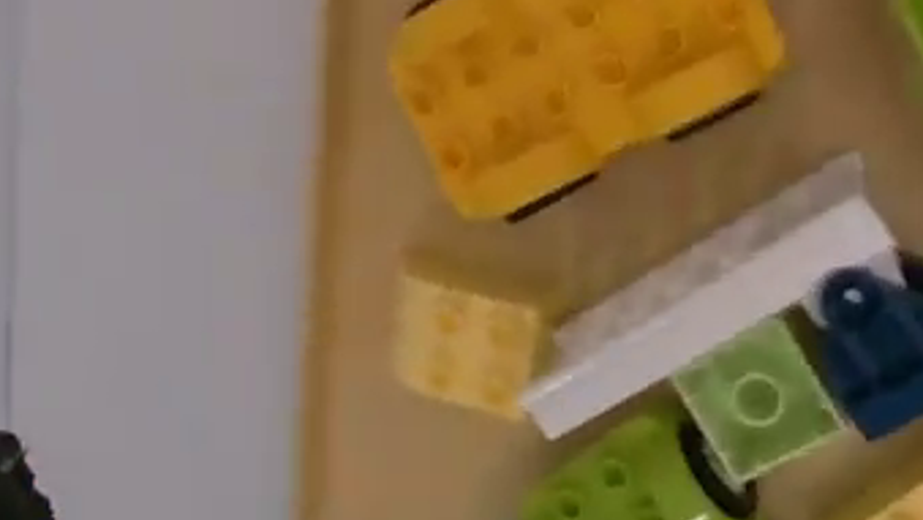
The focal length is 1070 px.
From the camera's view, would pushing the pale yellow block near x=466, y=336 on its left side make it slide toward the white long block near x=709, y=292?
yes
If the white long block near x=709, y=292 rolls and bumps the pale yellow block near x=466, y=336, does the pale yellow block near x=466, y=336 get pushed left or right as the camera sees it?
left
